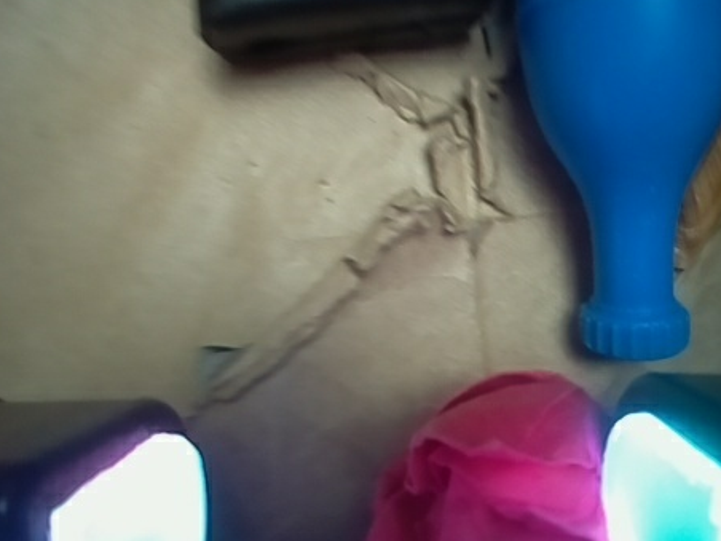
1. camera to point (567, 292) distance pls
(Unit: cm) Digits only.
12.5
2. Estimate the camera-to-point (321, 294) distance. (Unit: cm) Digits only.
12.3
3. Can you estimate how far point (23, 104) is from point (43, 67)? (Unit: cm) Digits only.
1.0
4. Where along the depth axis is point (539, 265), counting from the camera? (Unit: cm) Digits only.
12.5
